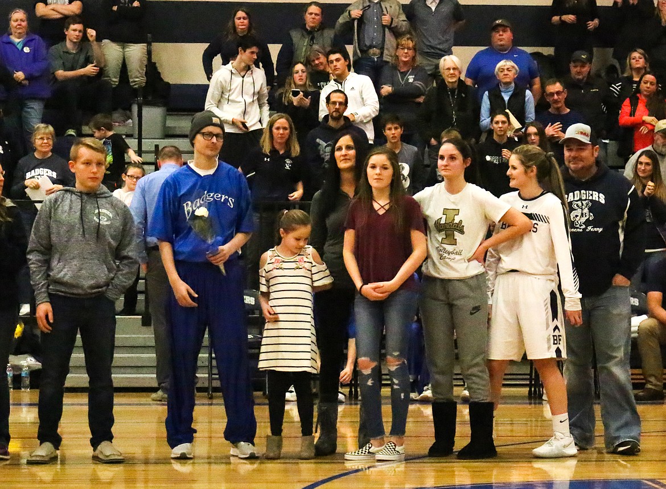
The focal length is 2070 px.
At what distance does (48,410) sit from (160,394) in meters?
5.61

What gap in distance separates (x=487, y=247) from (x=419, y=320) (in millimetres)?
6160

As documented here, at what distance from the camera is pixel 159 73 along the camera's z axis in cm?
2597

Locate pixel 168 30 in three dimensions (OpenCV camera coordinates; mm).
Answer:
(-2208, -2881, 27859)

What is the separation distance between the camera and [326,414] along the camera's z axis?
12.1 meters

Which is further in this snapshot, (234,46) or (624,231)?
(234,46)

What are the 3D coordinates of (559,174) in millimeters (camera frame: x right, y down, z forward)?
(1340, -412, 12242)

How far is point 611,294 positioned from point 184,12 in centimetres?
1643

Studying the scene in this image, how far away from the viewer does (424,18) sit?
82.0 feet

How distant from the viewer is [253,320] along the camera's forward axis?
62.3 ft

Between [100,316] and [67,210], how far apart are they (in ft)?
2.05

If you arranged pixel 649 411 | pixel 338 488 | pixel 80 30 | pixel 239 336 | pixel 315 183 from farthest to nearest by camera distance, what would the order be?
pixel 80 30
pixel 315 183
pixel 649 411
pixel 239 336
pixel 338 488

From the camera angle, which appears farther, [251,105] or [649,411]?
[251,105]

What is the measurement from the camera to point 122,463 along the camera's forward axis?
11516 mm

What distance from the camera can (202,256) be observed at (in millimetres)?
11820

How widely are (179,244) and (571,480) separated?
2823 mm

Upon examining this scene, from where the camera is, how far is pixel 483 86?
2350cm

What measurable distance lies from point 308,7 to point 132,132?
8.54 ft

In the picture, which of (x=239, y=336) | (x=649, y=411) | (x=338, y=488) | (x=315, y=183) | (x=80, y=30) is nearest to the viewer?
(x=338, y=488)

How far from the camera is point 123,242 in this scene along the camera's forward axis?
1199 centimetres

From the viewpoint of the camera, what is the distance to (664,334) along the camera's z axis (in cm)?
1862

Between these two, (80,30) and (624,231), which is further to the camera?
(80,30)

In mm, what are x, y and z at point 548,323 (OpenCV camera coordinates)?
(1230, 450, 11828)
